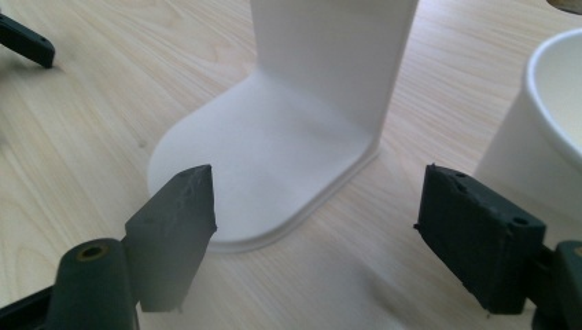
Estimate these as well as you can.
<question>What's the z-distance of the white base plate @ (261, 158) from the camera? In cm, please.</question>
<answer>About 17.3 centimeters</answer>
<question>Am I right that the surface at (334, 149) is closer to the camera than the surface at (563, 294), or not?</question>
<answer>No</answer>
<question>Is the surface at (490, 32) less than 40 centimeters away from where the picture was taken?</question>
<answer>Yes</answer>
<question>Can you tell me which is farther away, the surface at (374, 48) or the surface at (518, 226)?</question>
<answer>The surface at (374, 48)</answer>
